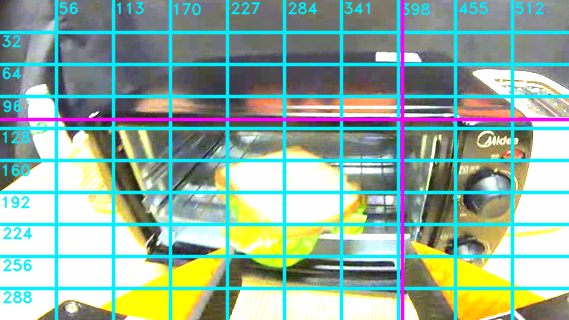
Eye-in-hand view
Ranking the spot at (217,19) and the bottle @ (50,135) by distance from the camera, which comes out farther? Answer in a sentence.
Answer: Comparing the spot at (217,19) with the bottle @ (50,135), the object at greater depth is the spot at (217,19).
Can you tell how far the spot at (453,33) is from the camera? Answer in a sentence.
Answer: The camera sees the spot at (453,33) at a depth of 516 mm.
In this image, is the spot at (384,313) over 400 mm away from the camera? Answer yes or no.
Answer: no
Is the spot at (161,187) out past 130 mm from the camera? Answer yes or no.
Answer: yes
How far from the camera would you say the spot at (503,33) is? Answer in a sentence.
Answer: The z-distance from the camera to the spot at (503,33) is 485 mm.
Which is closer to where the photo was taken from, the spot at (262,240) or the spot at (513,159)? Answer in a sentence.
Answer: Of the spot at (513,159) and the spot at (262,240), the one nearer the lens is the spot at (513,159).
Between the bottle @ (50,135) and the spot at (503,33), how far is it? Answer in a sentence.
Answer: From the spot at (503,33) to the bottle @ (50,135) it is 823 mm.
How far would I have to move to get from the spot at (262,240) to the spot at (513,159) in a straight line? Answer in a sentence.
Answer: The distance of the spot at (262,240) from the spot at (513,159) is about 178 mm.
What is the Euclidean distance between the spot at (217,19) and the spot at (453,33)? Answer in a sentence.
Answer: The distance separating the spot at (217,19) and the spot at (453,33) is roughly 490 mm.
